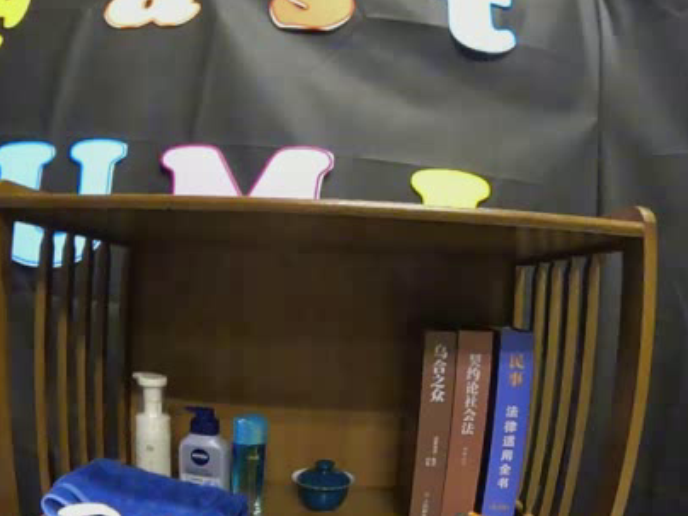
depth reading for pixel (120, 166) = 110.1 centimetres
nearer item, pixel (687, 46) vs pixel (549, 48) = pixel (687, 46)
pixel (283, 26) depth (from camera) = 118.5 centimetres
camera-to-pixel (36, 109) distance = 109.9 centimetres
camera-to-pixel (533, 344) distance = 60.3 centimetres
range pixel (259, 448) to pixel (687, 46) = 127.9 centimetres
